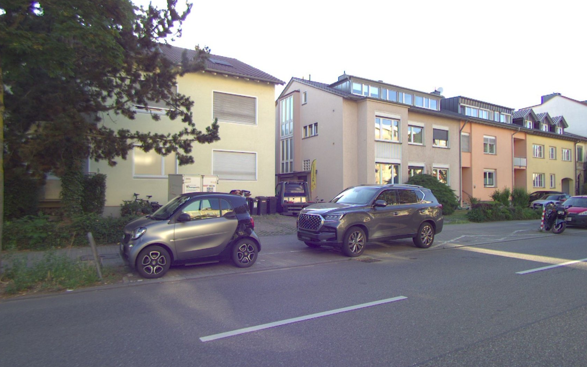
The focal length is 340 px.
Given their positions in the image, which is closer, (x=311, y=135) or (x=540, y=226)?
(x=540, y=226)

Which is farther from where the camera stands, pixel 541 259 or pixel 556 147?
pixel 556 147

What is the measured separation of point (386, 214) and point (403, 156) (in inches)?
677

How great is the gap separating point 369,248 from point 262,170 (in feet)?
38.4

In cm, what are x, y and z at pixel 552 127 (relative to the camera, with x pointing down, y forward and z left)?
(-648, 4237, -3119)

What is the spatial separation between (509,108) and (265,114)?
1161 inches

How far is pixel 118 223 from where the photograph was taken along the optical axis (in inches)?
382

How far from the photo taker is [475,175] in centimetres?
3189

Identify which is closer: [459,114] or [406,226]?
[406,226]

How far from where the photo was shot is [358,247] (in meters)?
8.92

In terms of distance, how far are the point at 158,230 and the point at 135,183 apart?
11.5 m

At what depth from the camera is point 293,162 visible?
2782cm

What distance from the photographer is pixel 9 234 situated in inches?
327

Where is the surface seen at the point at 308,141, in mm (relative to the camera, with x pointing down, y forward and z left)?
(-3148, 26727, -1197)

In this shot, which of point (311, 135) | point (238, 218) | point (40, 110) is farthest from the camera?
point (311, 135)

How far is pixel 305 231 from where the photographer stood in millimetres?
8895

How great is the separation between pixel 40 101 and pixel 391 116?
839 inches

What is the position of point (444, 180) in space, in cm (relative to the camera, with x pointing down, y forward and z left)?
(-28, 2987, -1293)

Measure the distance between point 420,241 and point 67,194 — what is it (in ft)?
36.4

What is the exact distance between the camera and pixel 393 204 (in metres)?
9.70

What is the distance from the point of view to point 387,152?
2456 cm

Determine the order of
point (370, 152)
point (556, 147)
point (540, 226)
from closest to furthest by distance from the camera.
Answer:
point (540, 226)
point (370, 152)
point (556, 147)

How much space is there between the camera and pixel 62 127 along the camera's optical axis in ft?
25.9
